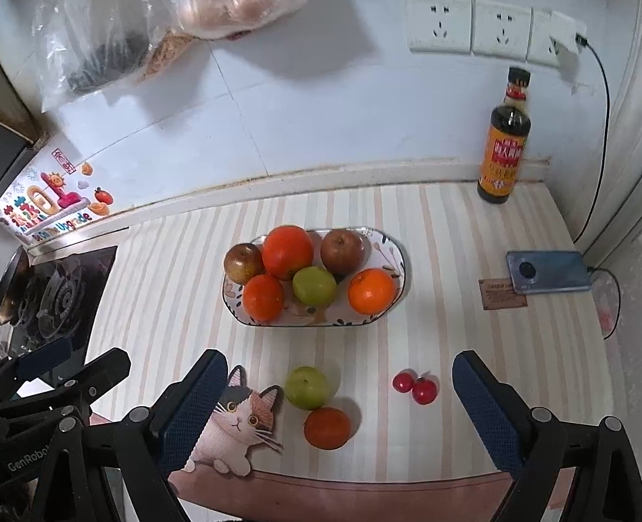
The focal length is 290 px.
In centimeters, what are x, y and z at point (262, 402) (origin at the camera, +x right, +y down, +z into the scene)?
(-8.3, 19.3, 36.3)

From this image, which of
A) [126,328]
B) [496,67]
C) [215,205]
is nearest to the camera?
[496,67]

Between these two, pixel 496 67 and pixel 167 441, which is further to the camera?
pixel 496 67

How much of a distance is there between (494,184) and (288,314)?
1.271ft

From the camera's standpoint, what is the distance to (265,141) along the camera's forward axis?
0.462 meters

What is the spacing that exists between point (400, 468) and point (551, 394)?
22.7 cm

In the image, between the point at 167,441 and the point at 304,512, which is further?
the point at 304,512

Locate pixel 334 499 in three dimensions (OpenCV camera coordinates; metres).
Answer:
(0.011, 0.295, 0.274)

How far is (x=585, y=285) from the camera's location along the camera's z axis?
1.057 ft

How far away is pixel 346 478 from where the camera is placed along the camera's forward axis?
28.7cm

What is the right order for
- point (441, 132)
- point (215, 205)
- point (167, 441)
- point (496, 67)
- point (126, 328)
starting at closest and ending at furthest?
point (167, 441) < point (496, 67) < point (441, 132) < point (126, 328) < point (215, 205)

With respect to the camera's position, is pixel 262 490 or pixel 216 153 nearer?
pixel 262 490

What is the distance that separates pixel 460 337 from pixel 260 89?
0.451m

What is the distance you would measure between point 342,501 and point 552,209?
1.924 ft

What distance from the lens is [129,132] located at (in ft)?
1.383

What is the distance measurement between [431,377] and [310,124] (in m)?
0.410

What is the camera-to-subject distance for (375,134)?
439mm

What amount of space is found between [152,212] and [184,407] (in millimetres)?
663

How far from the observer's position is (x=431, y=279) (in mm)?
402

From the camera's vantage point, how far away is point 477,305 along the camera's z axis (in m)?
0.365

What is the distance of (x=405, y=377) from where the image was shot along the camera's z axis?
12.80 inches

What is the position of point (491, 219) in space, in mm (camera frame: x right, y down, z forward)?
(286, -73, 430)

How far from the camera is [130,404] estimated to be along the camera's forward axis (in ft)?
1.301
